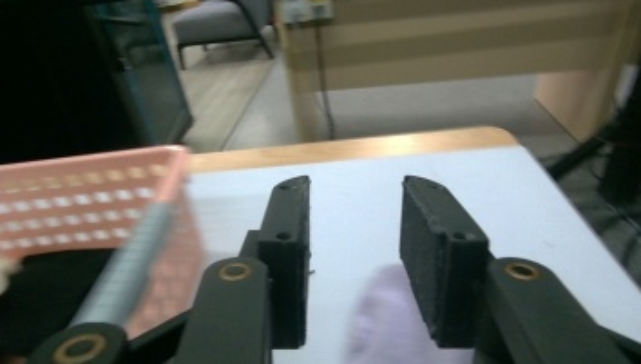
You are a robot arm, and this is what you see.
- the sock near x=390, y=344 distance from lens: 0.21 m.
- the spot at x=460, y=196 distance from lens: 0.31 m.
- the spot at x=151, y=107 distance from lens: 1.74 m.
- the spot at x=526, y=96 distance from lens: 2.04 m.
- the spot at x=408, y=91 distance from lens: 2.34 m.
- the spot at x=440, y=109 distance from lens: 2.07 m.
